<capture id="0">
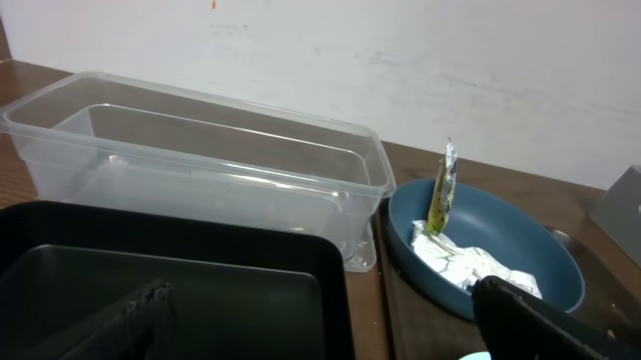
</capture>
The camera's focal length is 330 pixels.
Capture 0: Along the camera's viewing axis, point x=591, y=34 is 50.6 centimeters out.
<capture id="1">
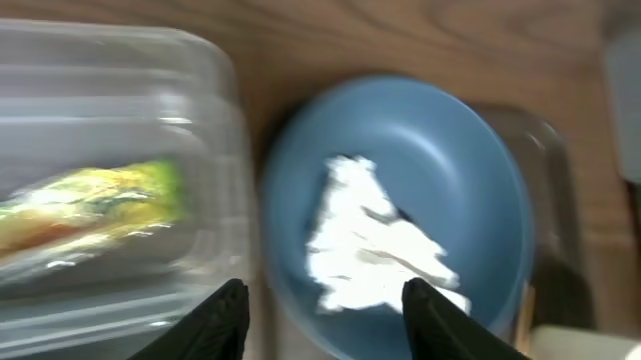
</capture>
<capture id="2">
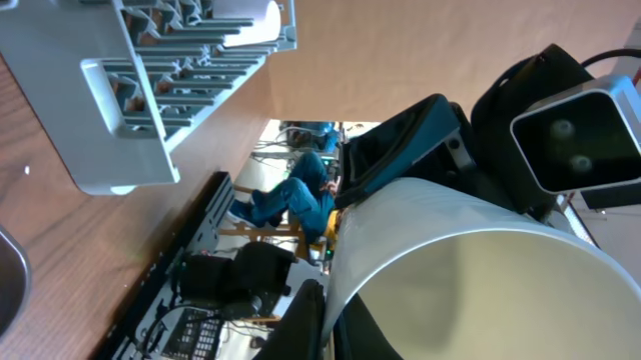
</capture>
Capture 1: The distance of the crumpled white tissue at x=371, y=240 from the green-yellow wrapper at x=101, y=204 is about 17.6 centimeters.
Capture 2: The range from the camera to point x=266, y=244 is 43.1 centimeters.
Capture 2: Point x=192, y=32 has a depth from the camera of 41.3 centimeters.
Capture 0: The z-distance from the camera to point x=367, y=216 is 29.3 centimeters.
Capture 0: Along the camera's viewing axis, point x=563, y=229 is 48.7 centimeters out.
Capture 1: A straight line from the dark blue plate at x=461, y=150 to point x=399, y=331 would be 14.9 centimeters long.
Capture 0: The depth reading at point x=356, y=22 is 51.5 centimeters.
